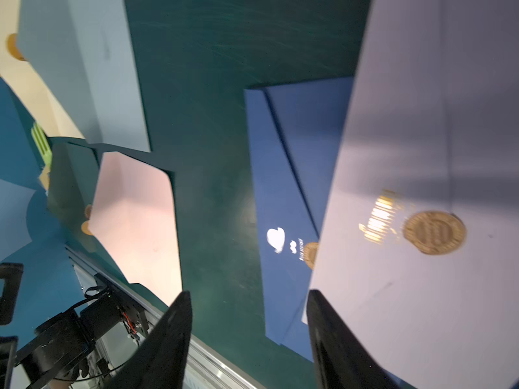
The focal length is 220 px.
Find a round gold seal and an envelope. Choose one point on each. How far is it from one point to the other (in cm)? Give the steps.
Round gold seal: at (435, 231), depth ≈ 11.6 cm
Envelope: at (297, 114), depth ≈ 14.1 cm
Offset across the image ≈ 9.4 cm
Depth offset = 14.1 - 11.6 = 2.5 cm
Distance = √(offset across the image² + depth offset²) = √(9.4² + 2.5²) = 9.7 cm
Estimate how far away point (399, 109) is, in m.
0.110
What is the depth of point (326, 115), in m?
0.131
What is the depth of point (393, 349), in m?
0.150
